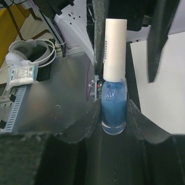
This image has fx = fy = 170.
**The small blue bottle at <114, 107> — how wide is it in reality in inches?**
Close to 0.7 inches.

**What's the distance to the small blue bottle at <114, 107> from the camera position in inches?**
The small blue bottle at <114, 107> sits about 5.1 inches away.

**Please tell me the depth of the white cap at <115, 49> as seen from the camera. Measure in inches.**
That's 4.6 inches.

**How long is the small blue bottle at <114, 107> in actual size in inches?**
close to 3.5 inches

